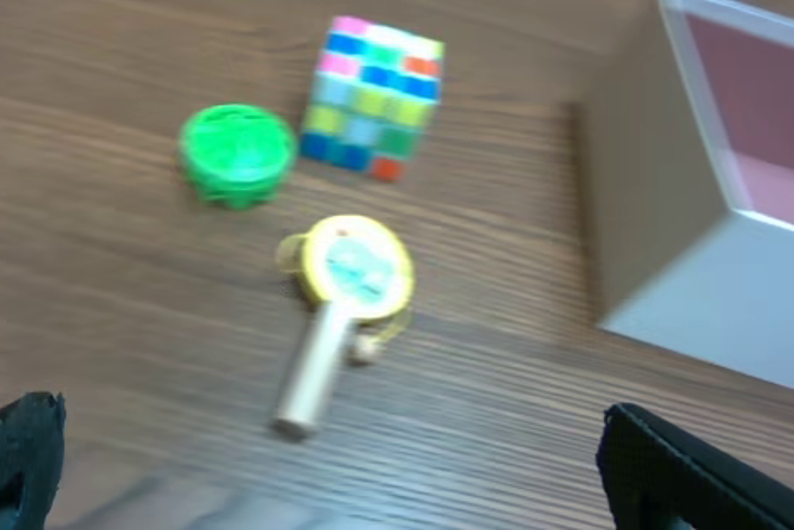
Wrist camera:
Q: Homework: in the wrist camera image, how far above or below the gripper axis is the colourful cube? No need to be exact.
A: up: 13 millimeters
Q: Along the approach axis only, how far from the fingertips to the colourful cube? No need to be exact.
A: roughly 192 millimeters
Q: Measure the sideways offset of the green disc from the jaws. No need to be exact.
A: left: 47 millimeters
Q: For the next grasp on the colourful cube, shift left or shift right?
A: right
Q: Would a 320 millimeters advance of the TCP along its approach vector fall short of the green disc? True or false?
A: false
